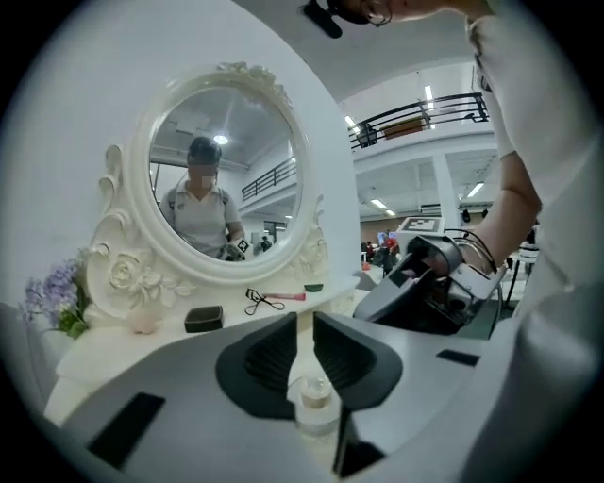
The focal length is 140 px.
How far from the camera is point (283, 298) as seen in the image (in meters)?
0.327

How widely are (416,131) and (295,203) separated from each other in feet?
10.638

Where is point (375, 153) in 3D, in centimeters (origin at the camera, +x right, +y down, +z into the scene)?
(135.3, -165.7, 222.1)

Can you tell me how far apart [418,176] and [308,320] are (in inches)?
145.49

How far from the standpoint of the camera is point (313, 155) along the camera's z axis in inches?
19.81

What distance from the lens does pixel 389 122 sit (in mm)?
2256

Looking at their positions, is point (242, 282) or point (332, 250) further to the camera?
point (332, 250)

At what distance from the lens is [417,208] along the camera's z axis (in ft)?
14.275

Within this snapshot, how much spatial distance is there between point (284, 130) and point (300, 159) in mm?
132

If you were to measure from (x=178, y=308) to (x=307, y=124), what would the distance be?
0.726 m

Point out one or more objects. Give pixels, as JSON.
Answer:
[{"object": "small clear bottle", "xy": [315, 405]}, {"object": "ornate oval mirror", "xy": [222, 170]}]

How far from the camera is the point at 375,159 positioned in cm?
228.9

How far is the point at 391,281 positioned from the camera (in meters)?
0.141

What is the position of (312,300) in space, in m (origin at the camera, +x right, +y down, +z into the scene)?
(0.025, 0.138, 0.322)

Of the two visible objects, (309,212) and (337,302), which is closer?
(337,302)

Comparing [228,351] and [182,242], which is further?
[182,242]

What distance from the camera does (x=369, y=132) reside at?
96.30 inches

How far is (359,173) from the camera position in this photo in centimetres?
256.2
